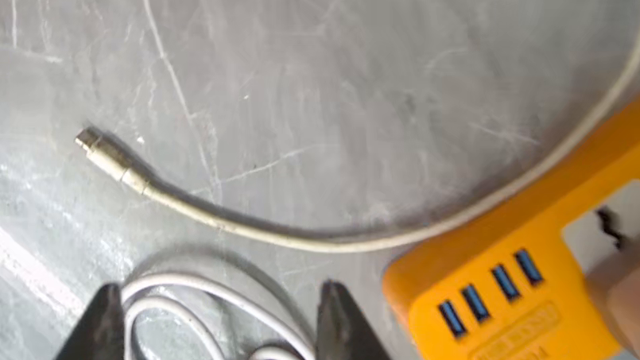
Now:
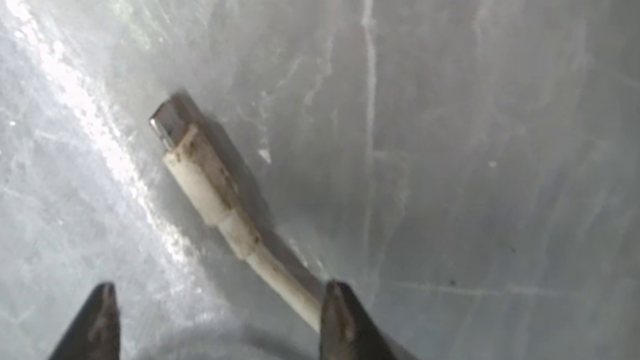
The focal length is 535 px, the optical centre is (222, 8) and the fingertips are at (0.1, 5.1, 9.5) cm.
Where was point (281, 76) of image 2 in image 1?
[134, 97]
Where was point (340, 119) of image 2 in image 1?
[169, 106]
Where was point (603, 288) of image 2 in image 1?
[324, 136]
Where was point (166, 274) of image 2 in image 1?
[115, 229]
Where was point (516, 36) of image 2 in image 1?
[229, 34]
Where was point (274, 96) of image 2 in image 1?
[134, 108]
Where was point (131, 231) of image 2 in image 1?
[88, 215]
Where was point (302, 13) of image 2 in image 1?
[133, 64]
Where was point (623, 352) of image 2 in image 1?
[351, 165]
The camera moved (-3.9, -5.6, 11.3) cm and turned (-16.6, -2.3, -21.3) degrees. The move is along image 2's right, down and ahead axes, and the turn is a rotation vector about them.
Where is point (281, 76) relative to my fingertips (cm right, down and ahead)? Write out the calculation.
Same point in image 1: (134, 97)
Lens distortion: small
Without the rotation = (134, 97) rotated by (16.6, 2.3, 21.3) degrees = (158, -90)
Disparity in y = -90 - 76 = -166 px
Pixels from centre = -90 - 8 = -98 px
Depth = (focal length · move down - pixels from centre · move ahead) / disparity = (535 · (-5.6) - (-98) · 11.3) / (-166) = (-2996 - (-1107.4)) / (-166) = -1888.6 / (-166) = 11.4 cm
Right of the camera = (x - centre x) · depth / focal length = (281 - 222) · 11.4 / 535 = 1.3 cm
Down from the camera = (y - centre y) · depth / focal length = (76 - 8) · 11.4 / 535 = 1.4 cm
Offset = (right, down, depth) - fingertips = (1.3, 1.4, 11.4) - (0.1, 5.1, 9.5) = (1.2, -3.7, 1.9) cm
If I closed now, would that point be between the fingertips? no
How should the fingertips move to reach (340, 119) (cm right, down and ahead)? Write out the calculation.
Same point in image 1: (169, 106)
Lens distortion: small
Without the rotation = (169, 106) rotated by (16.6, 2.3, 21.3) degrees = (187, -69)
Disparity in y = -69 - 119 = -188 px
Pixels from centre = -69 - 8 = -77 px
Depth = (focal length · move down - pixels from centre · move ahead) / disparity = (535 · (-5.6) - (-77) · 11.3) / (-188) = (-2996 - (-870.1)) / (-188) = -2125.9 / (-188) = 11.3 cm
Right of the camera = (x - centre x) · depth / focal length = (340 - 222) · 11.3 / 535 = 2.5 cm
Down from the camera = (y - centre y) · depth / focal length = (119 - 8) · 11.3 / 535 = 2.3 cm
Offset = (right, down, depth) - fingertips = (2.5, 2.3, 11.3) - (0.1, 5.1, 9.5) = (2.4, -2.8, 1.8) cm
If I closed now, would that point be between the fingertips? no
